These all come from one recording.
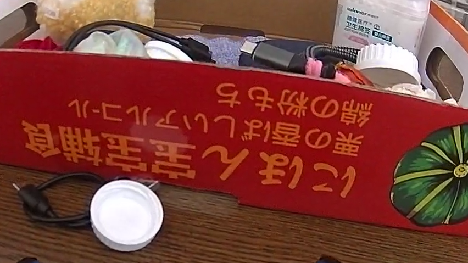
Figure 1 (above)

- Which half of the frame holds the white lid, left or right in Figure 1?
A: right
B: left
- B
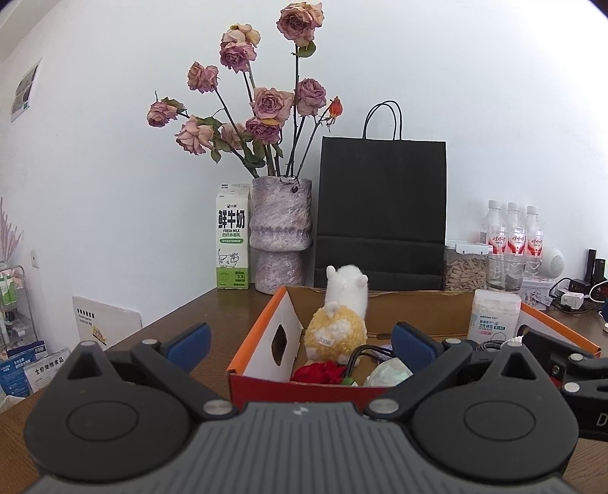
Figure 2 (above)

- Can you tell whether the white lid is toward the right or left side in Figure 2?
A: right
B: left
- A
